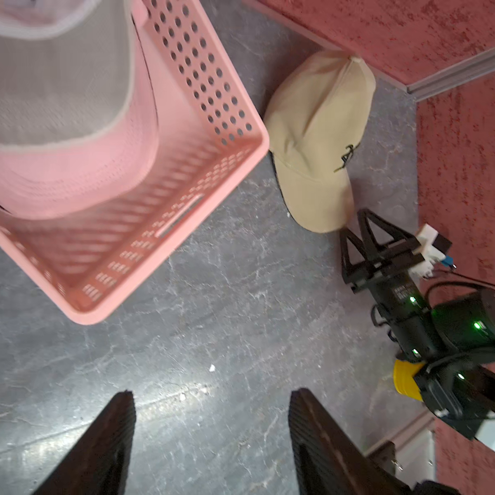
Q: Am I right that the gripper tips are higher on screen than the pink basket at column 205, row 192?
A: no
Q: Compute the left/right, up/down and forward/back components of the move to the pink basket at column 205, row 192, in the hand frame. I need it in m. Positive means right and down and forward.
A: -0.007, -0.005, 0.215
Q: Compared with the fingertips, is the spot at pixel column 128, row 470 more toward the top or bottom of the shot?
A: bottom
